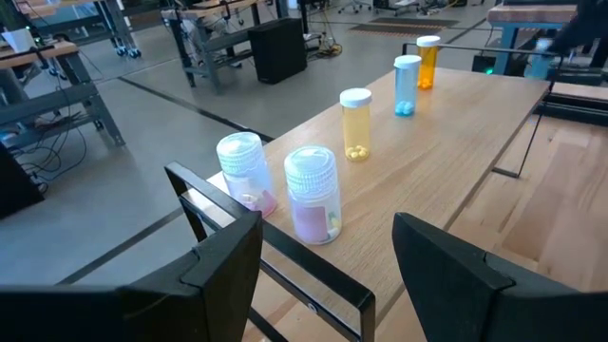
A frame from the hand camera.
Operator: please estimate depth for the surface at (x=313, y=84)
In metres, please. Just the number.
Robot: 3.2
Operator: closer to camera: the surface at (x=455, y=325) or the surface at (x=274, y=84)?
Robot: surface at (x=455, y=325)
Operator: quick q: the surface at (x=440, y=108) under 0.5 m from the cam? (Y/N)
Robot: Y.
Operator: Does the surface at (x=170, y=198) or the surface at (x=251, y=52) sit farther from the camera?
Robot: surface at (x=251, y=52)
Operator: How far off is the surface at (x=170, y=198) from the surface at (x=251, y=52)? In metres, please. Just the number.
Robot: 2.2
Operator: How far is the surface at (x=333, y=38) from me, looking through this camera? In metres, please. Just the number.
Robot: 4.3
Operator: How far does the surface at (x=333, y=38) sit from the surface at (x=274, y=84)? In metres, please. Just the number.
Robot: 1.5
